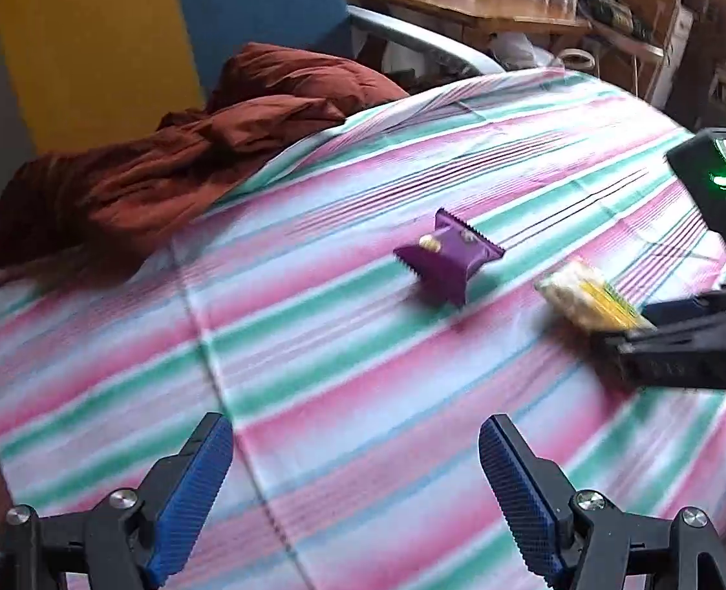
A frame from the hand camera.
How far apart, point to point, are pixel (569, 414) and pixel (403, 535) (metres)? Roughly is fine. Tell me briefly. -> Best guess: 0.12 meters.
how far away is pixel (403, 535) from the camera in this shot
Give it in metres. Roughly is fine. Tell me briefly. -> Approximately 0.17 meters.
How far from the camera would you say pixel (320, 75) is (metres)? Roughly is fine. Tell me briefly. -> The depth is 0.51 meters.
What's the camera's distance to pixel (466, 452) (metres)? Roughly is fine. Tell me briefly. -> Depth: 0.19 meters.
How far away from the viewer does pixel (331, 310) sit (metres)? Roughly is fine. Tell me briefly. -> Looks like 0.25 meters.
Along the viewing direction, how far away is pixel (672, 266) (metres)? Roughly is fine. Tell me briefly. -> 0.28 meters.
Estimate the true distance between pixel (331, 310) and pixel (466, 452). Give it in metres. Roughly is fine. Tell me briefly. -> Estimated: 0.12 meters.
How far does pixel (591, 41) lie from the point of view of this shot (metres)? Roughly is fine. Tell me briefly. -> That's 1.21 meters.
